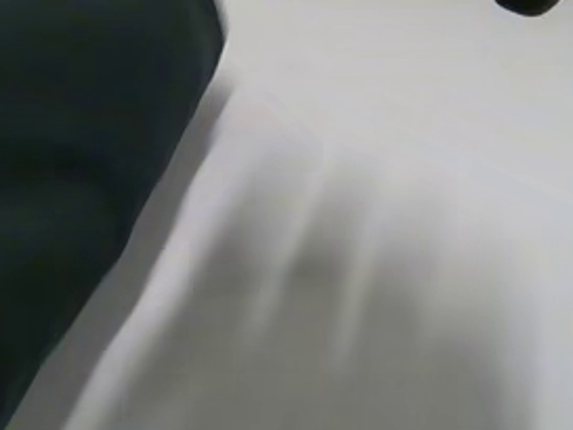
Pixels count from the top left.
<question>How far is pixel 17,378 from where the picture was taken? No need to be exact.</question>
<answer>17 cm</answer>
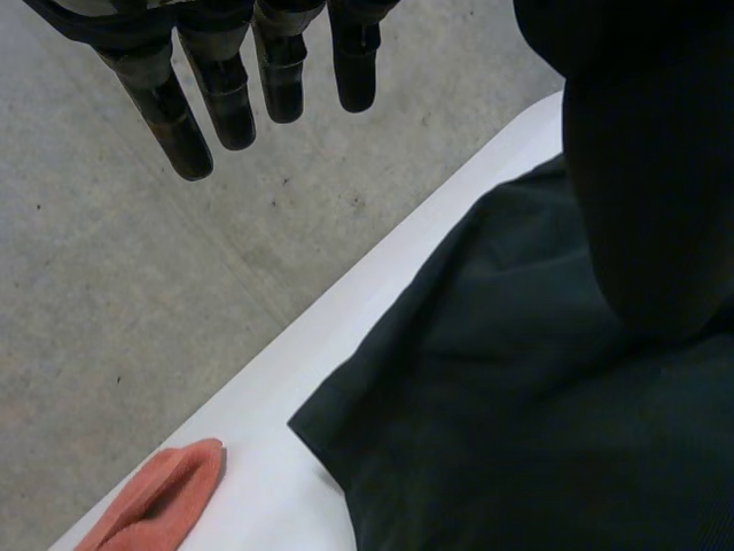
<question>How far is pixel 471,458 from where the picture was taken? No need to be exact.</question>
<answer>30 cm</answer>
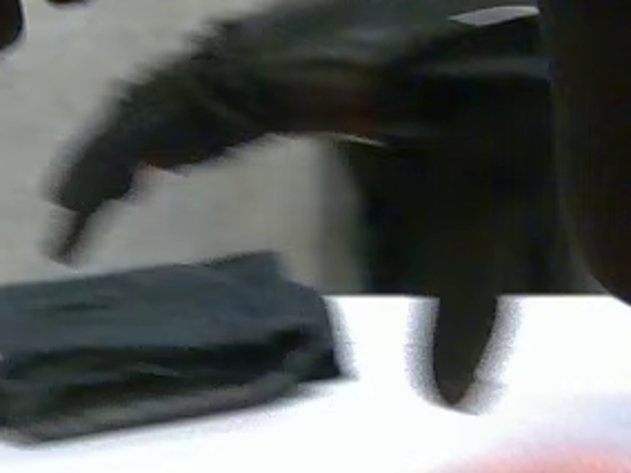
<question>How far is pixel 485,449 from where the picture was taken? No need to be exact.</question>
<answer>45 cm</answer>
